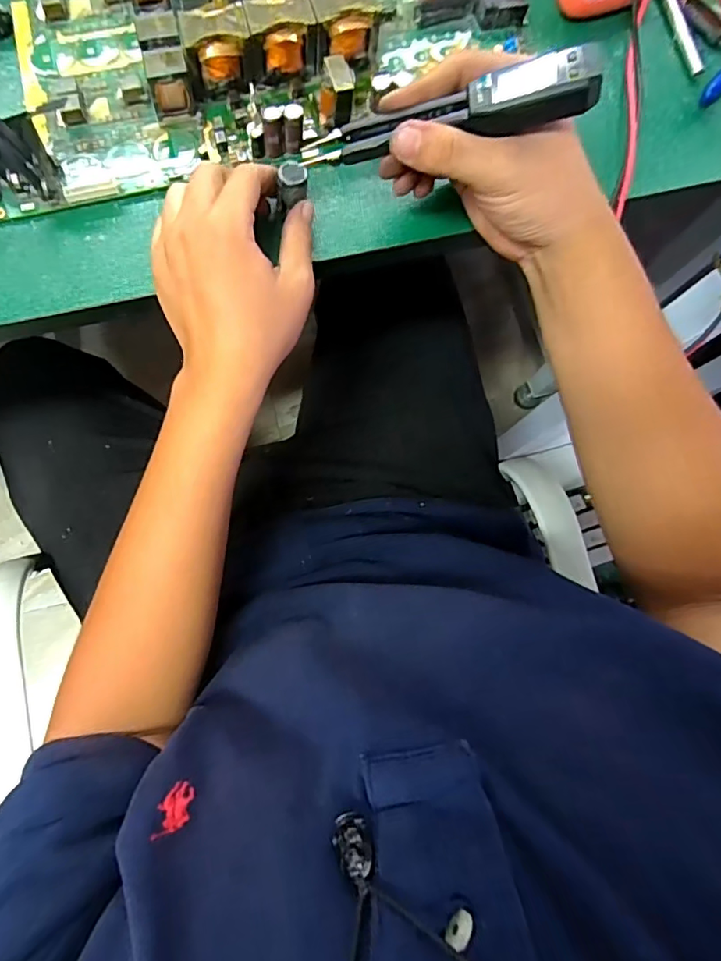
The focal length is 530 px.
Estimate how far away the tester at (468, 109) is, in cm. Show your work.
Endpoints: (305, 168), (603, 70)
Actual size ≈ 16.3 cm
Size in pixels = √((603 − 305)² + (168 − 70)²) = 314 px
Distance from the camera = focal length × actual size / size in pixels = 530 × 16.3 / 314 = 27.5 cm
